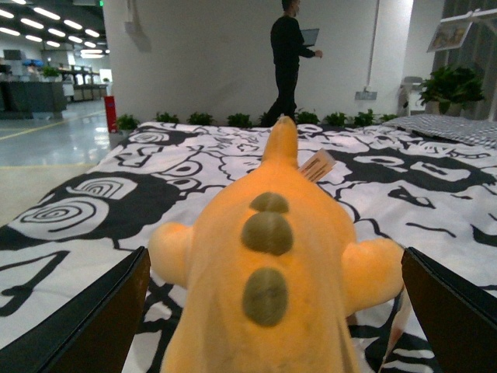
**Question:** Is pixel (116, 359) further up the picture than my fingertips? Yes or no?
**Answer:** no

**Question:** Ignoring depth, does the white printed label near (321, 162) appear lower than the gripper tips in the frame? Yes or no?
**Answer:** no

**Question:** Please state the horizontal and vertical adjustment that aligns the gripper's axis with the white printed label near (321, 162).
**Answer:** right: 6.0 cm, then down: 5.3 cm

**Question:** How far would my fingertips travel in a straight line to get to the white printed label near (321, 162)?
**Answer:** around 20.4 cm

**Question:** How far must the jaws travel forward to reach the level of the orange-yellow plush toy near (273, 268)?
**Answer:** around 1.1 cm

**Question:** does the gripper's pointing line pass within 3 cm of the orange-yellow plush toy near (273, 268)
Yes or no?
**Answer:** yes

